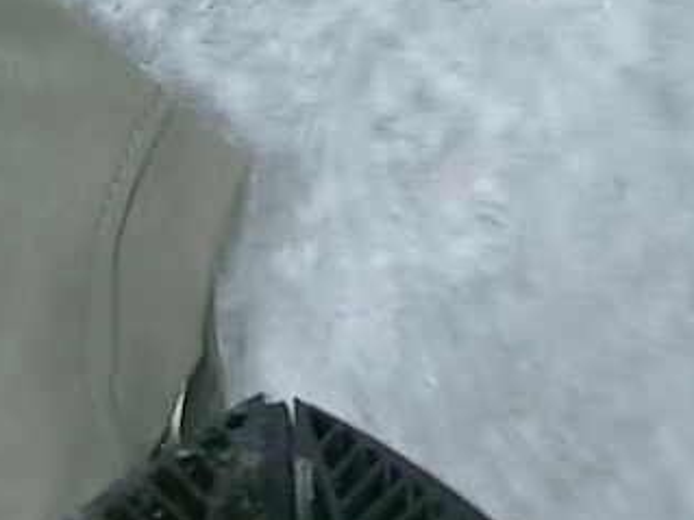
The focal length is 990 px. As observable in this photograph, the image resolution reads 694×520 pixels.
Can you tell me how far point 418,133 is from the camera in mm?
219

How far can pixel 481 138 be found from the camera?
224 mm

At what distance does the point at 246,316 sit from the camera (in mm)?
217

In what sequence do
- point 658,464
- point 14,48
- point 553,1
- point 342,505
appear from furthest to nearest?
point 658,464, point 553,1, point 14,48, point 342,505

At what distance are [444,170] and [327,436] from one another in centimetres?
11.0

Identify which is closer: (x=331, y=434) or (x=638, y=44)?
(x=331, y=434)

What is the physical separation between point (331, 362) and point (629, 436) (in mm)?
86

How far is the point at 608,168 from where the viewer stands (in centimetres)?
23.5

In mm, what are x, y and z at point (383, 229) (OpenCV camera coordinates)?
(8, -7, 221)

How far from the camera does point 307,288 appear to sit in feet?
0.719

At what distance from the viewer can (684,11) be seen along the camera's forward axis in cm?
23.3

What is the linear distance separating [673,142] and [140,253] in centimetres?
12.9

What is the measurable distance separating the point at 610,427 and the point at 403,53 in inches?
4.34

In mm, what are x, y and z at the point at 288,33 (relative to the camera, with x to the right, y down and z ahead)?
(-12, -47, 206)

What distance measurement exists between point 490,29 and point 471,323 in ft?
0.220

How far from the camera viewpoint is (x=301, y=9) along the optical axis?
20.6 cm

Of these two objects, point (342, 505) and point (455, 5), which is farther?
point (455, 5)

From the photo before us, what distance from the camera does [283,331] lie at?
22.0cm

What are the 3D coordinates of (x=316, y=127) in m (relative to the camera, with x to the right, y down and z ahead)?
(-0.007, -0.028, 0.212)

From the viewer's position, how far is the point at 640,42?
9.10 inches

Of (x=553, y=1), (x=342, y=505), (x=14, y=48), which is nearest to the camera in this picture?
(x=342, y=505)

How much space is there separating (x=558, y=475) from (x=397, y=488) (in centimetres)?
14.9

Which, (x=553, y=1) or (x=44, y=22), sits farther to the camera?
(x=553, y=1)
